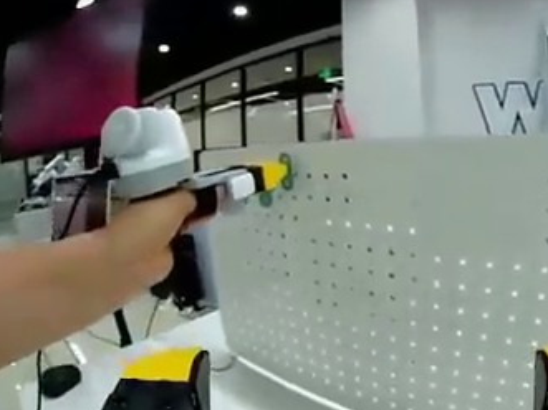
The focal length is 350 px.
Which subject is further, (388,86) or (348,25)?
(348,25)

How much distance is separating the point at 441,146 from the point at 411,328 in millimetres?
192

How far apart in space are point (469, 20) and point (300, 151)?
270.9 cm

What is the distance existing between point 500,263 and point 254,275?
0.345 m

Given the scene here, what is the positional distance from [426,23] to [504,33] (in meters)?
0.650

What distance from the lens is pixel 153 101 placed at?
628.6 cm

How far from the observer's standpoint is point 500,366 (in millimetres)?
262

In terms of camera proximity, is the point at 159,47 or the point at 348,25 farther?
the point at 159,47

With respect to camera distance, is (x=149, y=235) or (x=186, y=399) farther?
(x=149, y=235)

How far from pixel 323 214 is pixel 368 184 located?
2.76 inches

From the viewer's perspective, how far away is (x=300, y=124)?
4.133 metres

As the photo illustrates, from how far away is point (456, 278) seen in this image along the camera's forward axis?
0.287 meters

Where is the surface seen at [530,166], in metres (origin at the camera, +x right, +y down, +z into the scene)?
(0.202, -0.031, 0.223)

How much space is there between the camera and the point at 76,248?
243 mm

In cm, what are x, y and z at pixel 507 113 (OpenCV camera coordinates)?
(170.1, -69.8, 211.4)

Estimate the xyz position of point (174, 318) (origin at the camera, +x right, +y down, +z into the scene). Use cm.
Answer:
(-79.0, 84.0, 249.8)

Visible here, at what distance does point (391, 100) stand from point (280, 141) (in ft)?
6.693

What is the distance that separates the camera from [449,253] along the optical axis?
289mm

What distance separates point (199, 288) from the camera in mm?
2729

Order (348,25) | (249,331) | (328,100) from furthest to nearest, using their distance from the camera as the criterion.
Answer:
(328,100)
(348,25)
(249,331)

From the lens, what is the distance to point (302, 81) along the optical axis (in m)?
4.035

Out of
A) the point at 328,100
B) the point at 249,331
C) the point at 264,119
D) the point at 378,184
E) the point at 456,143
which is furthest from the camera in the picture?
the point at 264,119

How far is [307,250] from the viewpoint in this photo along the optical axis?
42.2 centimetres
